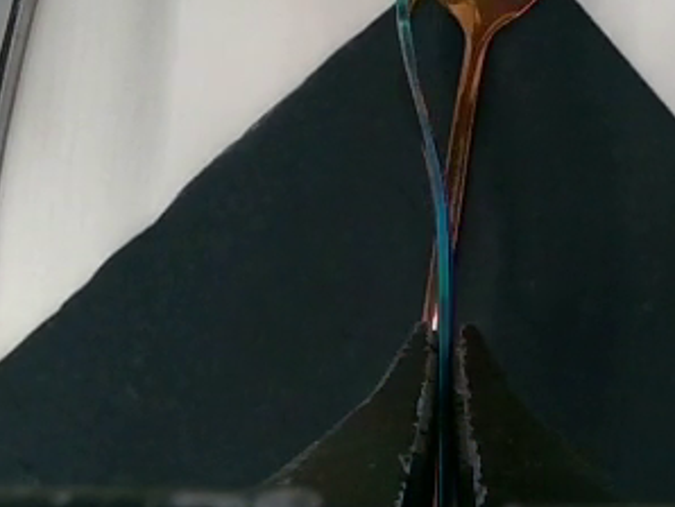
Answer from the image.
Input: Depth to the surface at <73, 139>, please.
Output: 0.245 meters
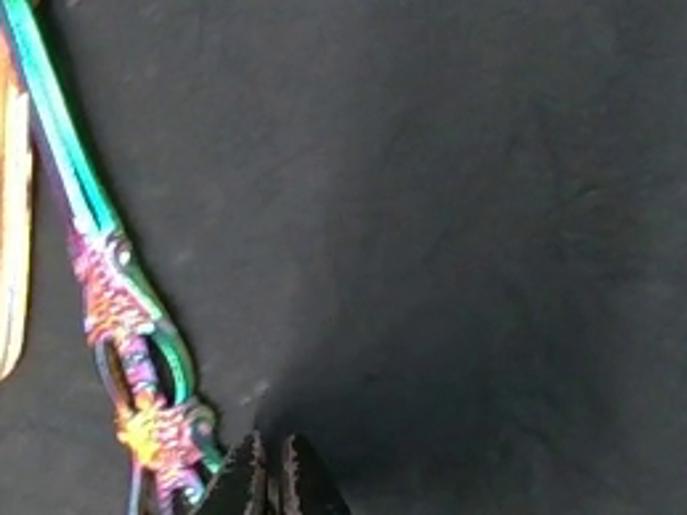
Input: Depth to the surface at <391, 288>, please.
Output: 0.136 meters
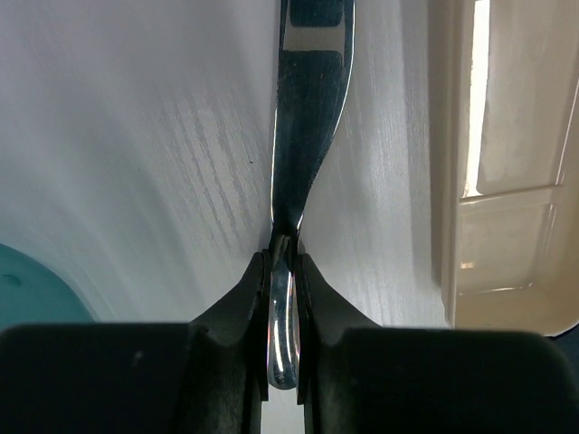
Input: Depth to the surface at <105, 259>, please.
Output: 0.156 meters
